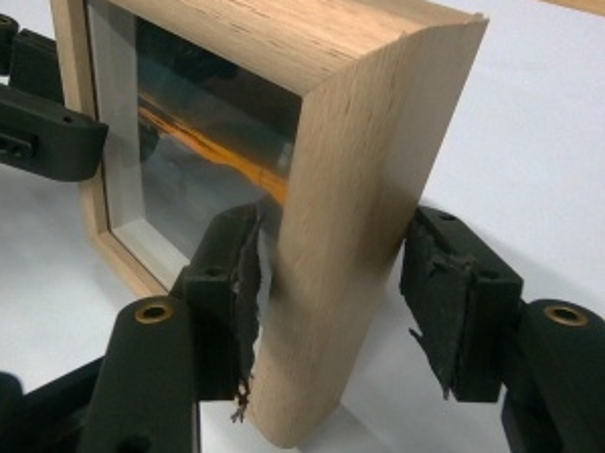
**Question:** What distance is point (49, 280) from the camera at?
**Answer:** about 0.189 m

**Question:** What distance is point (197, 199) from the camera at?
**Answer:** about 0.132 m

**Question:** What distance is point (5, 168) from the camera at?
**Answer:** about 0.237 m

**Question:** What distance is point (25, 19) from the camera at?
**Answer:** about 0.348 m

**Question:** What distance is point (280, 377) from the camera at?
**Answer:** about 0.093 m

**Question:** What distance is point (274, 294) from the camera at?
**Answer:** about 0.085 m

